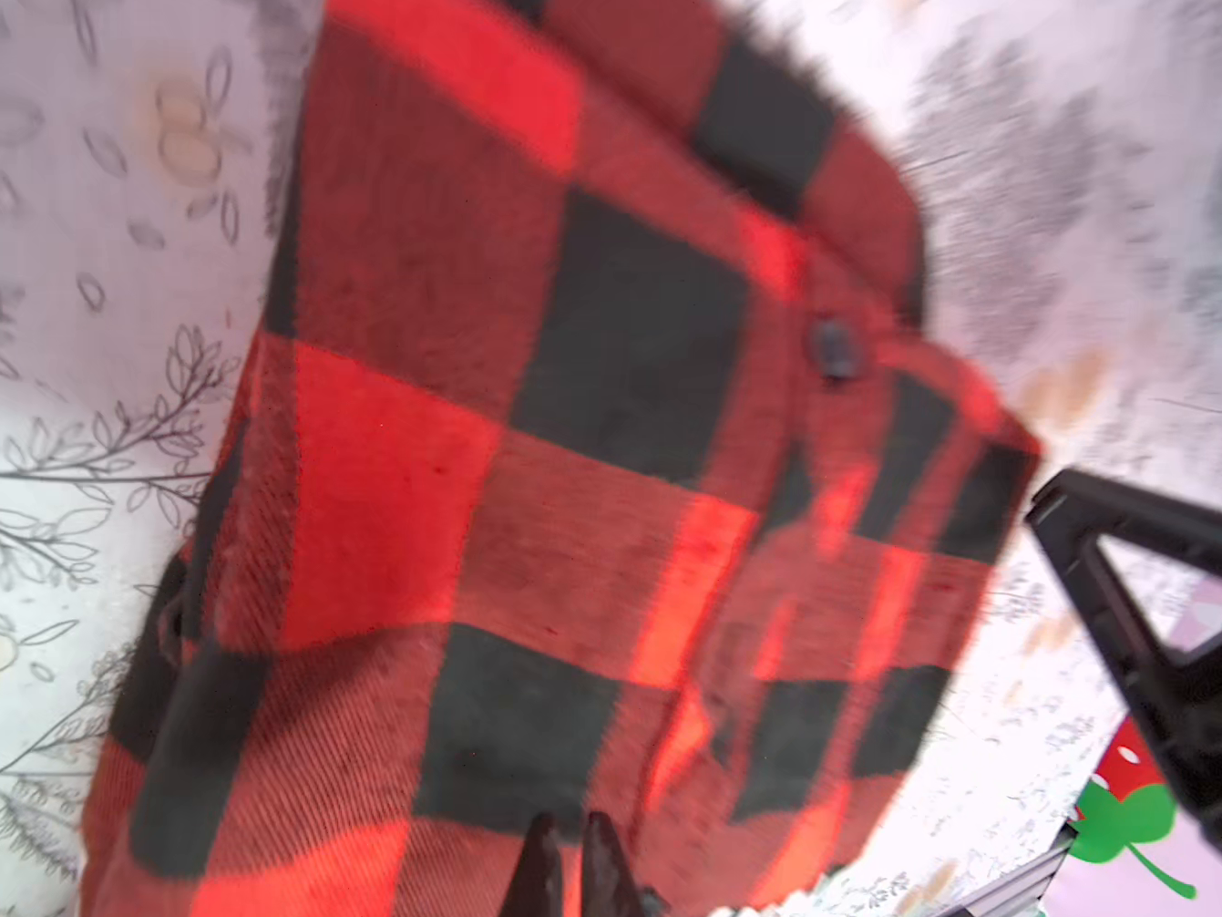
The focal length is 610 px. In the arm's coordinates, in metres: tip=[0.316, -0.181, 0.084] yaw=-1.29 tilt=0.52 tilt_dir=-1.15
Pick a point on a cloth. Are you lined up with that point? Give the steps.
Cloth: pixel (530, 451)
Going straight down, the gripper lands at: (490, 708)
Offset right in the image ~ 0.011 m
Offset up in the image ~ 0.048 m
Image right, in the arm's axes = (cos(yaw), sin(yaw)) = (cos(-1.29), sin(-1.29)) = (0.277, -0.961)
Image up, in the arm's axes = (-sin(yaw), cos(yaw)) = (0.961, 0.277)
Move = offset right * image right + offset up * image up = 0.011 * (0.277, -0.961) + 0.048 * (0.961, 0.277) = (0.049, 0.003) m
Target = tip + move = (0.316, -0.181) + (0.049, 0.003) = (0.365, -0.178) m
Length of the move = sqrt(0.049**2 + 0.003**2) = 0.049 m
Lined up (within 0.02 m)? 0.049 >= 0.02, so no
